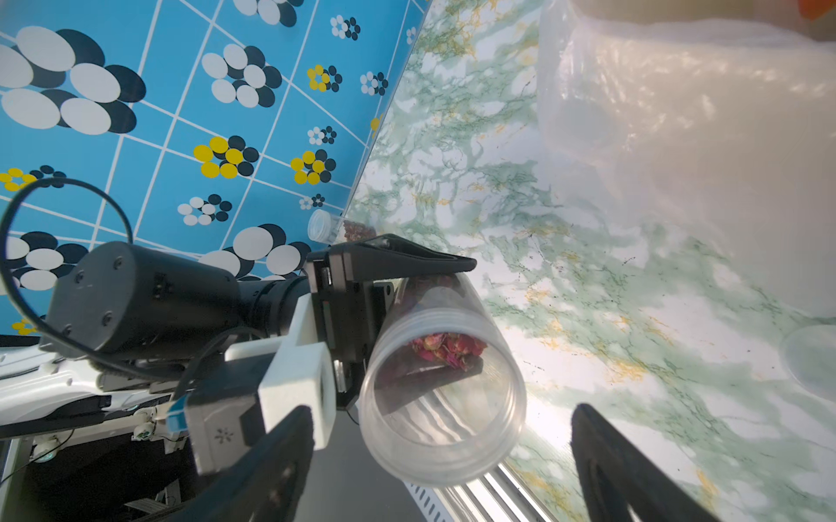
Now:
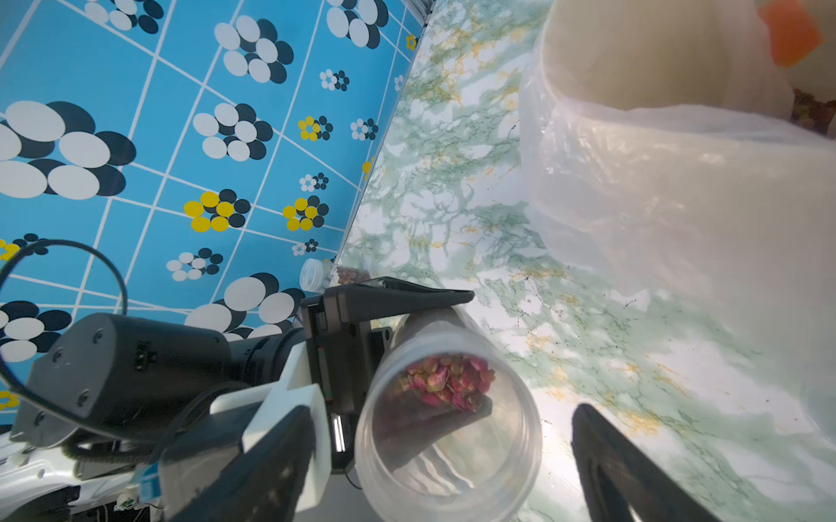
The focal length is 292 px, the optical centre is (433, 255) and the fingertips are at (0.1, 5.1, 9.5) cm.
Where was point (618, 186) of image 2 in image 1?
[629, 105]
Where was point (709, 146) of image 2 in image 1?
[720, 54]
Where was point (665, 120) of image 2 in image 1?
[683, 33]
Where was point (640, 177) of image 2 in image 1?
[651, 92]
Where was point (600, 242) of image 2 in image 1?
[606, 174]
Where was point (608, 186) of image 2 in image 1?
[620, 106]
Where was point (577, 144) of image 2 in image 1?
[593, 63]
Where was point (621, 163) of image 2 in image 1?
[634, 78]
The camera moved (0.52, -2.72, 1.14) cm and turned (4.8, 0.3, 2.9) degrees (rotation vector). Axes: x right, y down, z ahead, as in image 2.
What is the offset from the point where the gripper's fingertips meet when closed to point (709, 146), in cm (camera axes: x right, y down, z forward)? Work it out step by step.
In image 1: (720, 54)
Lens distortion: small
With the camera's turn undone = (720, 54) rotated by (-4.8, -0.3, -2.9) degrees = (693, 76)
Parallax in y = 76 - 146 = -70 px
Pixels from centre = 76 - 255 = -179 px
Depth = (focal length · move down - pixels from centre · move ahead) / parallax = (292 · (-2.72) - (-179) · 1.14) / (-70) = (-794.24 - (-204.06)) / (-70) = -590.18 / (-70) = 8.4 cm
Right of the camera ≈ 7.9 cm
Down from the camera ≈ -2.9 cm
From the fingertips = (right, down, depth) - fingertips = (7.9, -2.9, 8.4) - (0.1, 5.1, 9.5) = (7.8, -8.0, -1.1) cm
Would closing now pinch that exact spot? no
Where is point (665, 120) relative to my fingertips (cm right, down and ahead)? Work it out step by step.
In image 1: (683, 33)
Lens distortion: small
With the camera's turn undone = (683, 33) rotated by (-4.8, -0.3, -2.9) degrees = (656, 59)
Parallax in y = 59 - 120 = -61 px
Pixels from centre = 59 - 255 = -196 px
Depth = (focal length · move down - pixels from centre · move ahead) / parallax = (292 · (-2.72) - (-196) · 1.14) / (-61) = (-794.24 - (-223.44)) / (-61) = -570.8 / (-61) = 9.4 cm
Right of the camera ≈ 7.4 cm
Down from the camera ≈ -4.1 cm
From the fingertips = (right, down, depth) - fingertips = (7.4, -4.1, 9.4) - (0.1, 5.1, 9.5) = (7.3, -9.2, -0.1) cm
Would closing now pinch that exact spot? no
